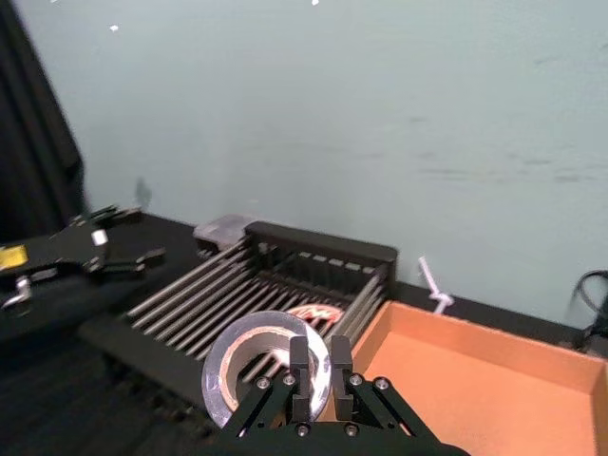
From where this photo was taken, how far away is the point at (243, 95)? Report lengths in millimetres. roughly 573 mm
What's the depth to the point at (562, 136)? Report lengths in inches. roughly 14.2 in
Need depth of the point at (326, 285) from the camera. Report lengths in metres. roughly 0.475 m
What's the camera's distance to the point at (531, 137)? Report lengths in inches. roughly 14.8 in
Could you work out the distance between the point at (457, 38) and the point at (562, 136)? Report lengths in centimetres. roughly 14.4 cm
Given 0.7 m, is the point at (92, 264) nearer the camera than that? yes
